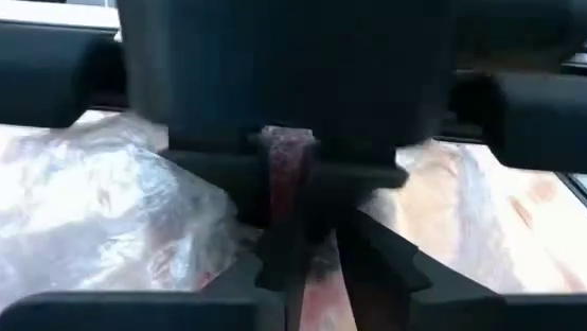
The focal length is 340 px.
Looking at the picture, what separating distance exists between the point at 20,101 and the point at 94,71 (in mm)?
20

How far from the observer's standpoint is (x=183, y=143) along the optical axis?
103mm

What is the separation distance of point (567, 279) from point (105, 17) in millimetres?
551

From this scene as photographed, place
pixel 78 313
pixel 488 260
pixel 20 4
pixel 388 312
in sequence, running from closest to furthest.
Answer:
pixel 78 313
pixel 388 312
pixel 488 260
pixel 20 4

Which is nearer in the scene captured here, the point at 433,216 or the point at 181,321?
the point at 181,321

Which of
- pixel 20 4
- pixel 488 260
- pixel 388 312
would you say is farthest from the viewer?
pixel 20 4

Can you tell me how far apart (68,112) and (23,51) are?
19mm

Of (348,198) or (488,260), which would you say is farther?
(488,260)

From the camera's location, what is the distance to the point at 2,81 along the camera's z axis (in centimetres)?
8.5

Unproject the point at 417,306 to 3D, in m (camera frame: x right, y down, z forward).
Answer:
(0.020, 0.022, 0.055)

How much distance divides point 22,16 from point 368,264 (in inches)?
21.00

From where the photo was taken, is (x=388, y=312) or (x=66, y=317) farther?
(x=388, y=312)

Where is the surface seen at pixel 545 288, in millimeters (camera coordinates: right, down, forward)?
(176, 86, 240)

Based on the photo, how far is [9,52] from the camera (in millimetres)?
86

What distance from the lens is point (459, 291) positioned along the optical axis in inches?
2.28

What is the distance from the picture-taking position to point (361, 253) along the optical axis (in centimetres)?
8.1

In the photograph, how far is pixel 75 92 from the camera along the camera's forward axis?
0.288 ft

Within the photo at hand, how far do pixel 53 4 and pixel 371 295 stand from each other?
0.57m

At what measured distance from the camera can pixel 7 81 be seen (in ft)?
0.28

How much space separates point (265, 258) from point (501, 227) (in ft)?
0.89

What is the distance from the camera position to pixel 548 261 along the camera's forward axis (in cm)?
25.7

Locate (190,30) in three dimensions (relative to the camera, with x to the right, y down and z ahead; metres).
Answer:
(-0.014, -0.019, 0.047)

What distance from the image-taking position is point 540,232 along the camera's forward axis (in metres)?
0.28
